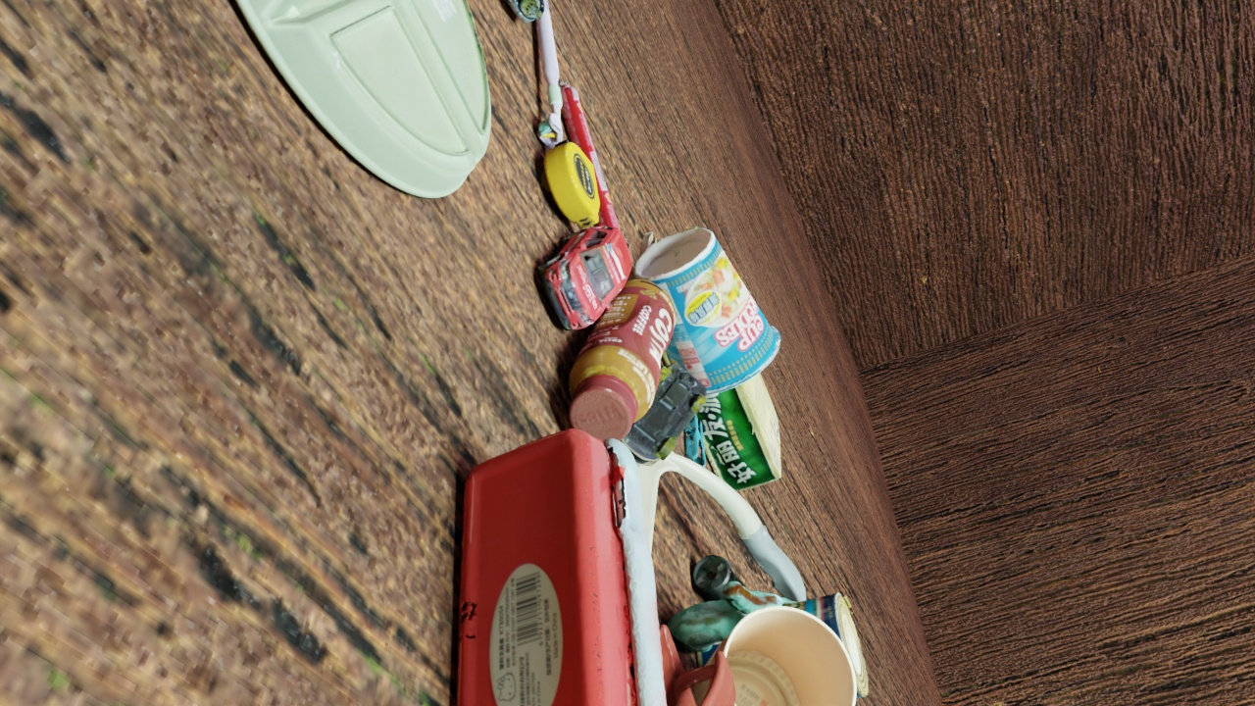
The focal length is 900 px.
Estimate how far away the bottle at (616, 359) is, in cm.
61.8
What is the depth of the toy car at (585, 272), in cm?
63.4
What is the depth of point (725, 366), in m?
0.845
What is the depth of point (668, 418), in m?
0.629
